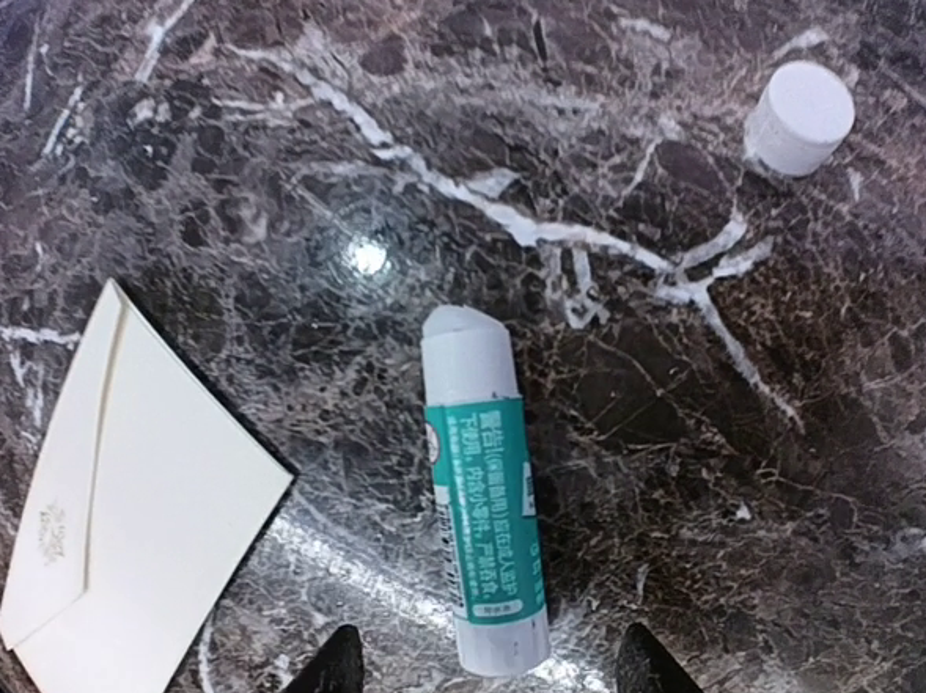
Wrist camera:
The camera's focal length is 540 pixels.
Reaching the small white cap seen at [802, 118] means the fingers travel 7 cm right, 10 cm up and 6 cm forward.
